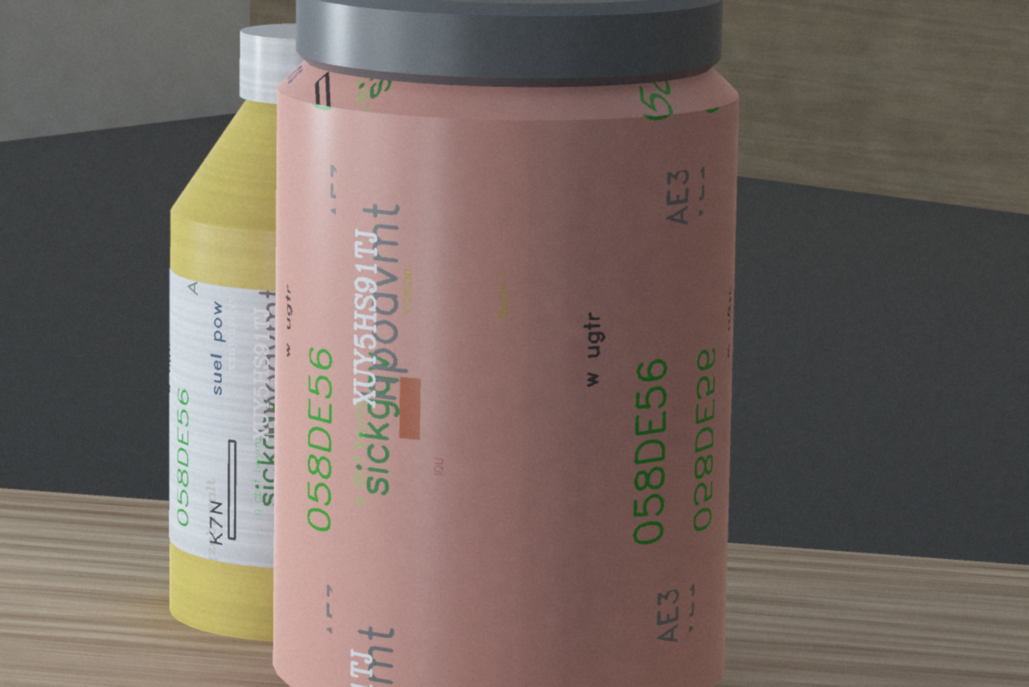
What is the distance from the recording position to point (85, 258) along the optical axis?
3.772 m

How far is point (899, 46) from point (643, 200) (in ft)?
11.252

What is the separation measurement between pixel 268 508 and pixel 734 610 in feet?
0.339

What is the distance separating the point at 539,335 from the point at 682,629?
65 millimetres

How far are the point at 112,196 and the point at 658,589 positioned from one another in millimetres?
3358

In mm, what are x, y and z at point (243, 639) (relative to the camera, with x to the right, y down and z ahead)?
(-54, 59, 877)

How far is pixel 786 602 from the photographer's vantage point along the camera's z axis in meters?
0.915

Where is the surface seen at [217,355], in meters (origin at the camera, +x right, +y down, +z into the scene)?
(-0.059, 0.002, 0.870)

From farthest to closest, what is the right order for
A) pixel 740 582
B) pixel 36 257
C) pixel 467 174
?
1. pixel 36 257
2. pixel 740 582
3. pixel 467 174

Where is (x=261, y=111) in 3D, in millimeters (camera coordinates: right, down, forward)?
(-50, -46, 874)

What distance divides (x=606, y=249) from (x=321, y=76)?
0.062 metres

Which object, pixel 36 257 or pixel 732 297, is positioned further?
pixel 36 257

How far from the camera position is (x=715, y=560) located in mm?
818

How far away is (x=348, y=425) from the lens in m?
0.795

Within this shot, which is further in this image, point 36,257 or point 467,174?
point 36,257

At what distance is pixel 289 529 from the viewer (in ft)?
2.670

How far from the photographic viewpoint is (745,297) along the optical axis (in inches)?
143.04

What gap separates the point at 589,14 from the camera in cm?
77.8

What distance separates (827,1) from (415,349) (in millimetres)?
3482

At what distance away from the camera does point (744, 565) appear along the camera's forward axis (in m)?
0.947

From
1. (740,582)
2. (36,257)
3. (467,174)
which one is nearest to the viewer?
(467,174)

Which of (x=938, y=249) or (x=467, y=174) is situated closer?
(x=467, y=174)

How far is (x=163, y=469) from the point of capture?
9.586ft
